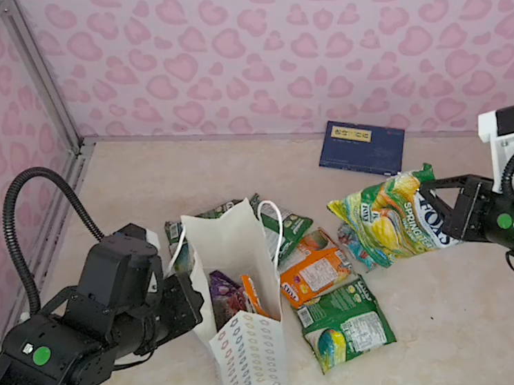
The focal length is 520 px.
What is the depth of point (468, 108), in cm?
121.1
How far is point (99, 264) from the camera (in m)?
0.490
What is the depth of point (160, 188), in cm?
113.9
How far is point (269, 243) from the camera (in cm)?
100.2
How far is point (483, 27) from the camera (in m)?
1.057
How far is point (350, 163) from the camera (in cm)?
117.8
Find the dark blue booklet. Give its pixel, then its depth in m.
(365, 149), 1.206 m
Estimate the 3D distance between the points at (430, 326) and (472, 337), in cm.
7.4
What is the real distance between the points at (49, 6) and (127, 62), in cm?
17.8
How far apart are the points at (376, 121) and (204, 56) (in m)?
0.424
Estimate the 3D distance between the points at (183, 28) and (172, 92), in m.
0.167
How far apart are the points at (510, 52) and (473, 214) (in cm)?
71.3
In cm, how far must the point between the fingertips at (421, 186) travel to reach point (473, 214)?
10.9
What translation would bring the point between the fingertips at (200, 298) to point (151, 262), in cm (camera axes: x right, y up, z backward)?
-1.5, 7.7, 18.2
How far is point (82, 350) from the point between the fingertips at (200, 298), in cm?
26.5
